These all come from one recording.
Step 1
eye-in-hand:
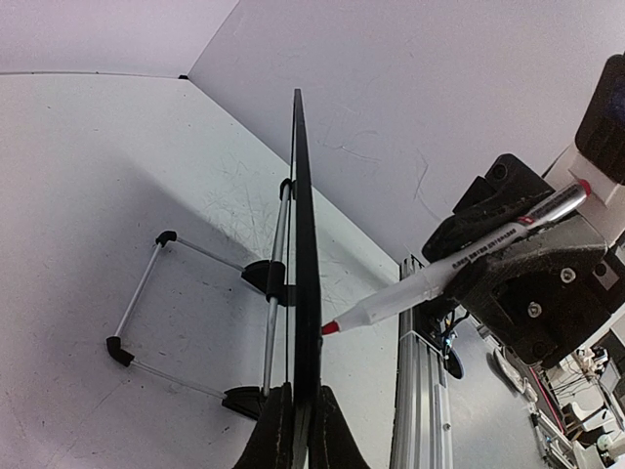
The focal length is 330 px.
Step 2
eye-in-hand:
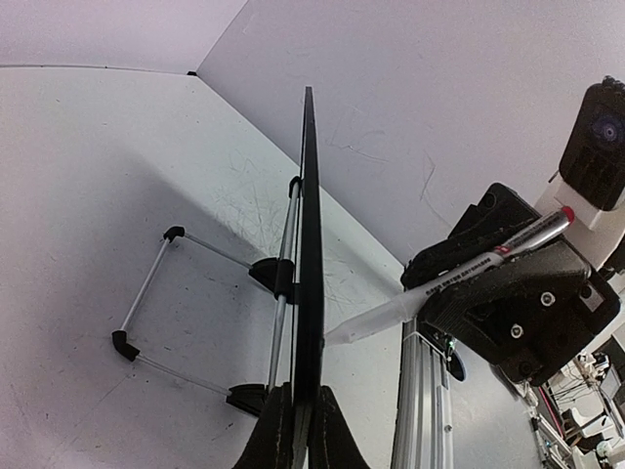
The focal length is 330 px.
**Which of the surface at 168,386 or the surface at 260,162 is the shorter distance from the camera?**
the surface at 168,386

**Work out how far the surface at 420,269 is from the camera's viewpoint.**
11.4 cm

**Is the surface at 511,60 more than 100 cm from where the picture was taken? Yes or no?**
no

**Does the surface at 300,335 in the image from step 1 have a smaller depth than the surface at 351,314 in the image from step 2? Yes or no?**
yes

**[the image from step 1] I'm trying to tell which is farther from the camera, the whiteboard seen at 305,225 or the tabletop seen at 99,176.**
the tabletop

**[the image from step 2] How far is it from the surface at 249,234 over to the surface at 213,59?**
58.8 cm

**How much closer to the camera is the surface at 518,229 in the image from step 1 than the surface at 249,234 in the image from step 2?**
34.1 cm

